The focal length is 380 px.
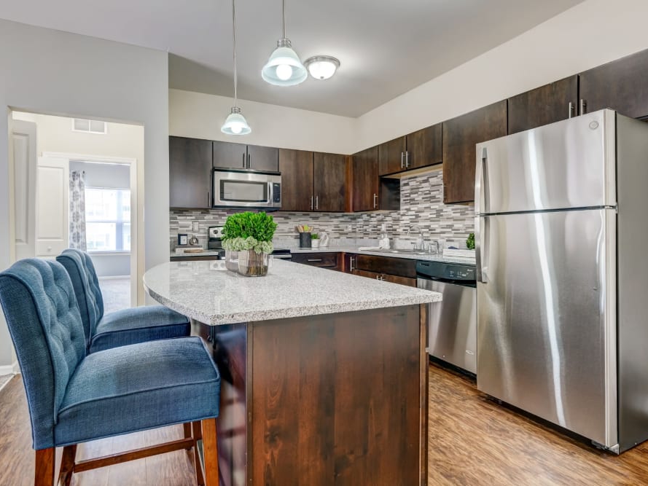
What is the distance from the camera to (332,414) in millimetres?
1203

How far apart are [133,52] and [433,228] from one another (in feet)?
10.7

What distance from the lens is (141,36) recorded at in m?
3.11

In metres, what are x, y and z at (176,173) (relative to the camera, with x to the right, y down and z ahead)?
(-1.59, -0.75, 4.08)

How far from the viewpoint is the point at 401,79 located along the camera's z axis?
12.8 feet

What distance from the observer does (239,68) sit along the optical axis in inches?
145

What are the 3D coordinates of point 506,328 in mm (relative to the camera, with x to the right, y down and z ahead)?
(1131, 527, 2308)

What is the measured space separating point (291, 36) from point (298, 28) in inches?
5.3

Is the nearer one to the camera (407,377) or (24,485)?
(407,377)

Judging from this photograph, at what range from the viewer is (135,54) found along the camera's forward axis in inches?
129

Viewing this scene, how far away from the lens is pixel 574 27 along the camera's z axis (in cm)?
261

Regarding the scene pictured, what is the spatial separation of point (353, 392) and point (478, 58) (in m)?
3.30

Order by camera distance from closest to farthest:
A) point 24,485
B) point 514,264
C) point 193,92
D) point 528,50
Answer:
point 24,485
point 514,264
point 528,50
point 193,92

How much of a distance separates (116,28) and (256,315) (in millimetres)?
3083

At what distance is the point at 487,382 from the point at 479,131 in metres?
1.92

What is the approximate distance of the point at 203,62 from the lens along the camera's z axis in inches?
140

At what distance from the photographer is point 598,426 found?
1.86 m

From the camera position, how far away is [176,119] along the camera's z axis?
166 inches

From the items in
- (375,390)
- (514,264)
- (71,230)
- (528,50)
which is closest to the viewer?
(375,390)

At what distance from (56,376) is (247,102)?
4.12 meters

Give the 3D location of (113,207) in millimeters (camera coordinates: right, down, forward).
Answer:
(-4733, -802, 8507)

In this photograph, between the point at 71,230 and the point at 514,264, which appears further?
the point at 71,230

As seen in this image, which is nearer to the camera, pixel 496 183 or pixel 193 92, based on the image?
pixel 496 183
